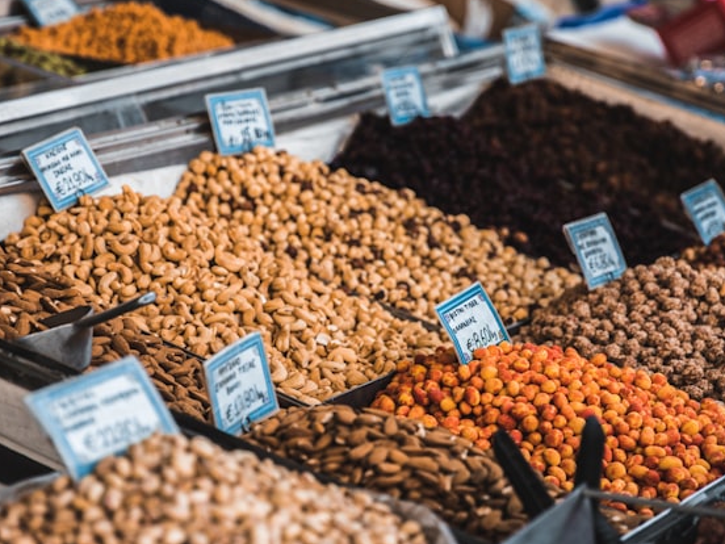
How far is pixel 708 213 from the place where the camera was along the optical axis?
9.97ft

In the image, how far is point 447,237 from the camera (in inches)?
115

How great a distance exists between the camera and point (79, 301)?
7.07 ft

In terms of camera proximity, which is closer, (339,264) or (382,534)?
(382,534)

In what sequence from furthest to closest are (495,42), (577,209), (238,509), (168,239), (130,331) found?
(495,42) > (577,209) > (168,239) > (130,331) > (238,509)

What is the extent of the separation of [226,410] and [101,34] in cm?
204

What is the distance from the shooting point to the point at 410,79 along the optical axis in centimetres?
339

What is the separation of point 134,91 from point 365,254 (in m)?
0.60

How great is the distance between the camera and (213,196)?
2803 mm

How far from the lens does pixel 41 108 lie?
8.73ft

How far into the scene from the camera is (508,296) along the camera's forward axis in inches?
108

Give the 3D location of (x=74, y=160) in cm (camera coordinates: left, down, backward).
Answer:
(55, -21, -262)

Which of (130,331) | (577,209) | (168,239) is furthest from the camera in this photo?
(577,209)

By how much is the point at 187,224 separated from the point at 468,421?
2.60 ft

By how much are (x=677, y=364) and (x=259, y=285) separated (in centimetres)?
77

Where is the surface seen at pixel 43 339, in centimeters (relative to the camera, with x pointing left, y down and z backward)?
(44, 9, -189)

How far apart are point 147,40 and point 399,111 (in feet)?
2.41

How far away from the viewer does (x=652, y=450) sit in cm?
202

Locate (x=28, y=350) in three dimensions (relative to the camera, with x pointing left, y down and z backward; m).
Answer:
(0.44, 0.10, -1.81)

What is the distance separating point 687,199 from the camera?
9.89 ft

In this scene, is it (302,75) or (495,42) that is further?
(495,42)

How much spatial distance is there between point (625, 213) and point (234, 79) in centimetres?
93

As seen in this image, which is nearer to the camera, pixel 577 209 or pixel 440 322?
pixel 440 322
